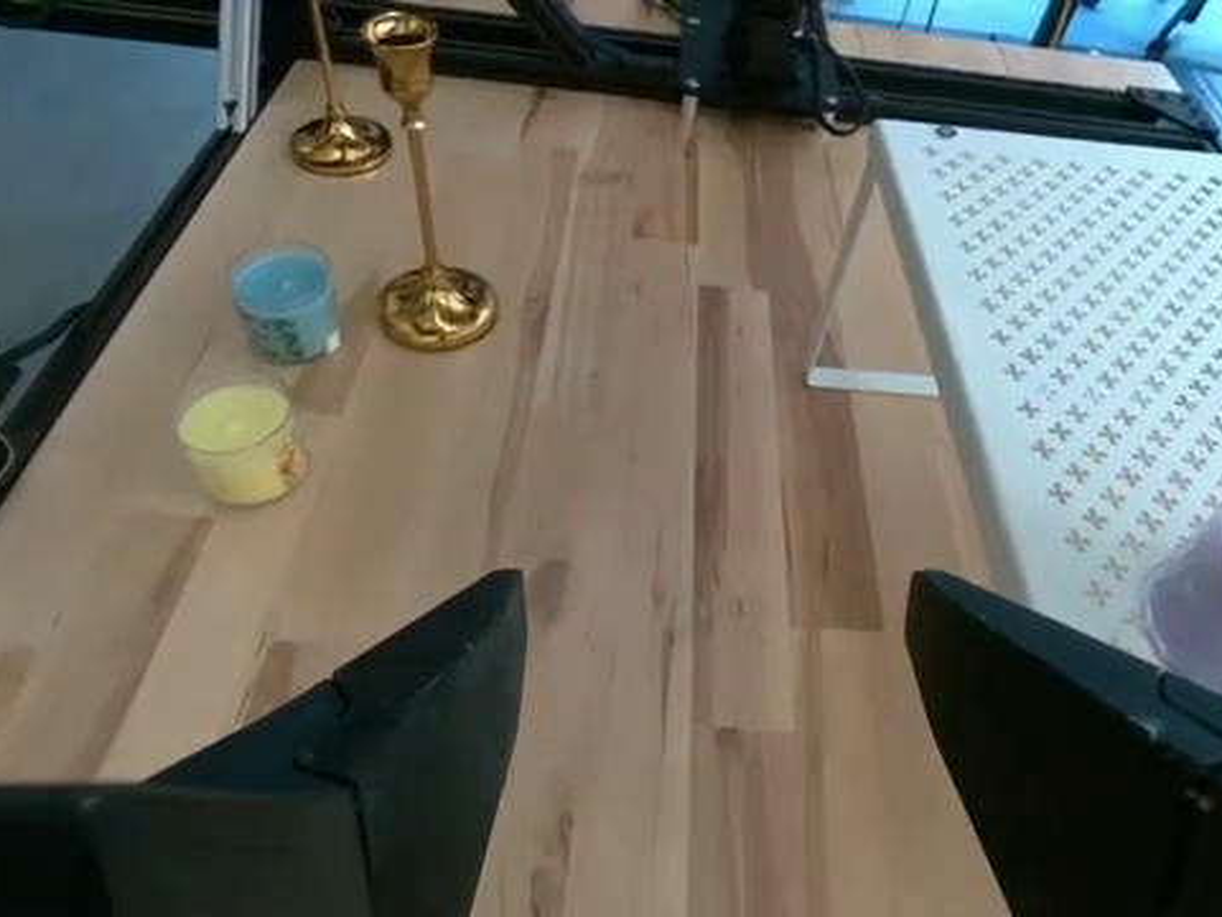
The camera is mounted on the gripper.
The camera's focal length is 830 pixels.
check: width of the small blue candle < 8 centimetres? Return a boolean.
True
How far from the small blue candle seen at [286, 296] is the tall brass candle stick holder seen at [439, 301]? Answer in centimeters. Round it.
8 centimetres.
